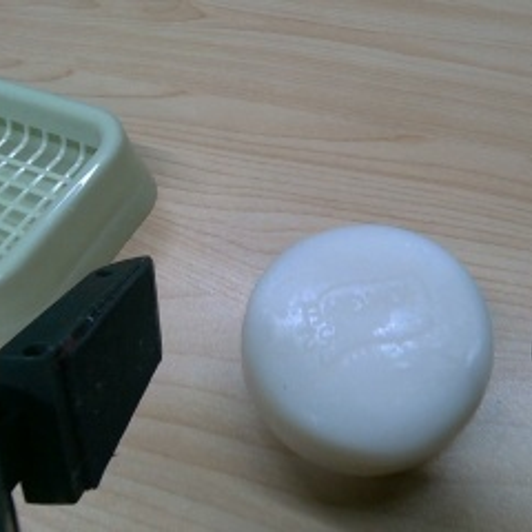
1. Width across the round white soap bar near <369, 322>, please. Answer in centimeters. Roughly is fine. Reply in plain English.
The round white soap bar near <369, 322> has a width of 6 centimeters.
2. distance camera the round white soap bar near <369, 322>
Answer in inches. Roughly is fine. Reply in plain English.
The round white soap bar near <369, 322> lies at roughly 5 inches from the camera.
